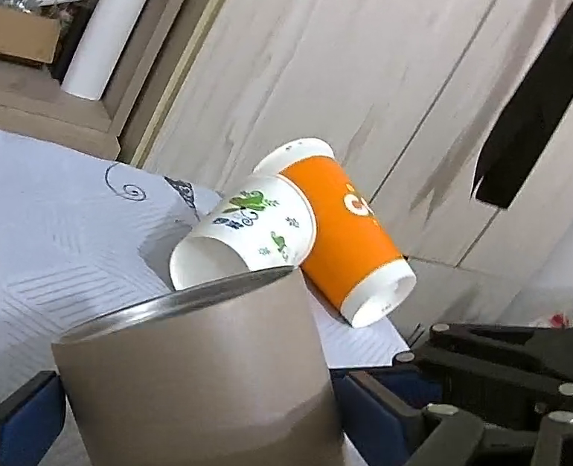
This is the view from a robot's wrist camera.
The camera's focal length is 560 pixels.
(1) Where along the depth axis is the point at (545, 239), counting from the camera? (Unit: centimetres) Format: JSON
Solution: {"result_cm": 130.1}
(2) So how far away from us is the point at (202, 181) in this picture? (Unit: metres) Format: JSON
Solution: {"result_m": 0.723}
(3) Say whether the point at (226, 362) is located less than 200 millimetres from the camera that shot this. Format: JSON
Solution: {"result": true}
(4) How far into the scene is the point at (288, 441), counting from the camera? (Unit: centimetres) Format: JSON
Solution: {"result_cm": 12.2}
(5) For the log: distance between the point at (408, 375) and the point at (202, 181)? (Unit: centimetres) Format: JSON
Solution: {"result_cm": 57.3}
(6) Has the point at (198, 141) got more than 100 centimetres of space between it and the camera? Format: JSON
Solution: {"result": false}
